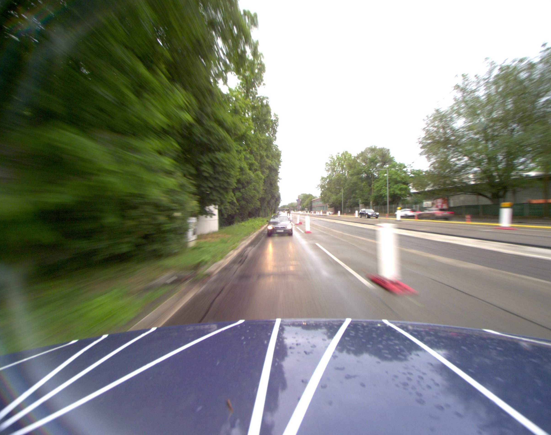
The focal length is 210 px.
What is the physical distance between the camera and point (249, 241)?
1172 cm

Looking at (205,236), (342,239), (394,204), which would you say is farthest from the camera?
(394,204)

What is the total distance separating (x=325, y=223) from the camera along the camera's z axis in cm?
3086

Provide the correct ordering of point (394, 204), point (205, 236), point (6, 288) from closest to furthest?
1. point (6, 288)
2. point (205, 236)
3. point (394, 204)

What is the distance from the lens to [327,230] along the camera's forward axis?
763 inches

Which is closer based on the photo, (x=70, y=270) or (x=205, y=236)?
(x=70, y=270)

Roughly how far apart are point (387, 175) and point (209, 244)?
4874 centimetres

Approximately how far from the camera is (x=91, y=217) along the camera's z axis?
545 centimetres

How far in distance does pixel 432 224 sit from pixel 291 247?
17708mm

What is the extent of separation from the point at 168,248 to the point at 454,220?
29016 mm

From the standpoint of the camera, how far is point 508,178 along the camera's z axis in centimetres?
2200

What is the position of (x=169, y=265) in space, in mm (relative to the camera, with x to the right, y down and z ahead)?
(-3308, 1484, 6535)

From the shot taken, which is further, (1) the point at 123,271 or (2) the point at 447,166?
(2) the point at 447,166

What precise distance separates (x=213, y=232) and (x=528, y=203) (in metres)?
39.8

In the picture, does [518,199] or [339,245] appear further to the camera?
[518,199]

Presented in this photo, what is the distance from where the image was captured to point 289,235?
15.1 meters

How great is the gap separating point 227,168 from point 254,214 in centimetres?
3668

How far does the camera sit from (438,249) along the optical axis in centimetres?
890

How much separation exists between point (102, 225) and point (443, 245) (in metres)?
13.4

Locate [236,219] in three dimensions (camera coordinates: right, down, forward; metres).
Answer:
(-5.32, 0.29, 28.10)

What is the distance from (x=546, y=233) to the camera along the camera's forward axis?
11.3m

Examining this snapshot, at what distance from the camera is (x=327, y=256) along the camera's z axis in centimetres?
818

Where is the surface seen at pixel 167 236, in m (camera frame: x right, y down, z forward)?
(-3.25, 0.58, 6.31)
